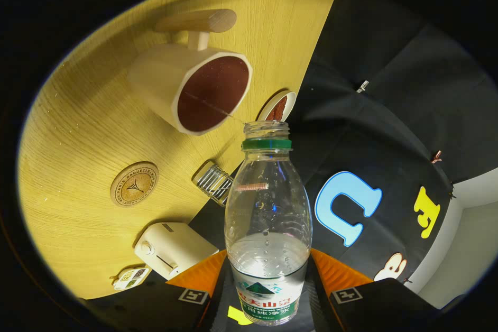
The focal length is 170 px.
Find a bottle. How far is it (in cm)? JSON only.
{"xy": [267, 212], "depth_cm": 9.6}
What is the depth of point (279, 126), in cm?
10.0
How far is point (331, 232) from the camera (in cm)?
65.9
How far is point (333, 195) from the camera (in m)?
0.70
